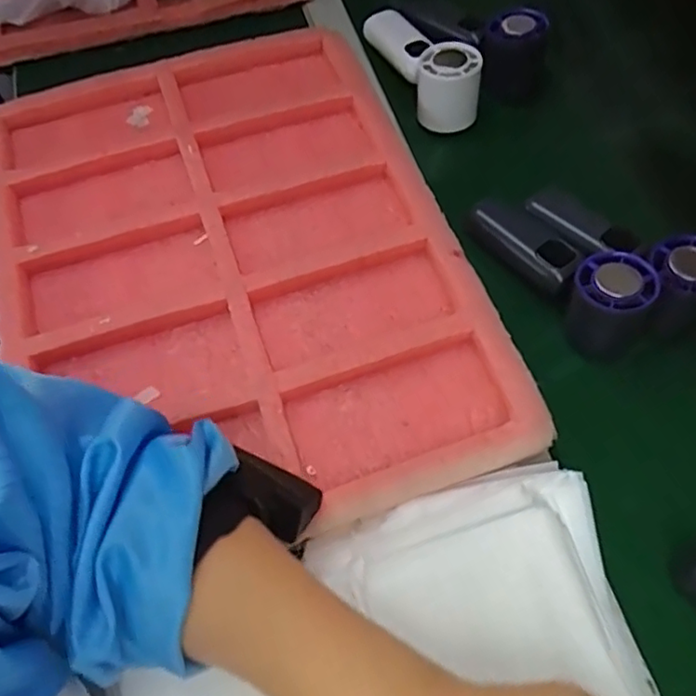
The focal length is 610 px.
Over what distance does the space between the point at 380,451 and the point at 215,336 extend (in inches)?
5.64

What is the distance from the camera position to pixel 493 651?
0.321 m

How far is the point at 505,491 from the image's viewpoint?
36.8 centimetres

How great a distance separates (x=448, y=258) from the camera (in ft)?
1.491

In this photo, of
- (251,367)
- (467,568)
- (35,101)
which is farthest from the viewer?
(35,101)

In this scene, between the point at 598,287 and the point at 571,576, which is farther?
the point at 598,287

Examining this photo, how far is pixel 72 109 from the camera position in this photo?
526 mm

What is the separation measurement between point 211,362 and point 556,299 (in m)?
0.257

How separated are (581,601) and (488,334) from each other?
17.3cm

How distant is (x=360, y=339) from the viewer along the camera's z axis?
0.429 m

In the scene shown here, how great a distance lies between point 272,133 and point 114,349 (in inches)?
9.28

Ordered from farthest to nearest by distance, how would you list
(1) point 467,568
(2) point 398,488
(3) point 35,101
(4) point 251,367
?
1. (3) point 35,101
2. (4) point 251,367
3. (2) point 398,488
4. (1) point 467,568

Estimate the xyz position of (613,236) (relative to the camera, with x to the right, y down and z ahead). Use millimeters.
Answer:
(200, -84, 469)

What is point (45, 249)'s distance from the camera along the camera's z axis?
17.57 inches

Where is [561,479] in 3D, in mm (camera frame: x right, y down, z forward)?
(131, 81, 382)

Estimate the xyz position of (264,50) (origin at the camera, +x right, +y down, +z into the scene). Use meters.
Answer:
(-0.078, -0.279, 0.565)

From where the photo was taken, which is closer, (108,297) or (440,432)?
(440,432)

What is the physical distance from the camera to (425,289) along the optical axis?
0.449 metres

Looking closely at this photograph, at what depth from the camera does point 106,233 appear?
45.4 centimetres

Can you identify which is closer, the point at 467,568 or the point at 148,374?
the point at 467,568

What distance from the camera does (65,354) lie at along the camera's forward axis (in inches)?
16.54

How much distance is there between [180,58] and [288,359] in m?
0.318

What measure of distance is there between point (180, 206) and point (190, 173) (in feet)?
0.128
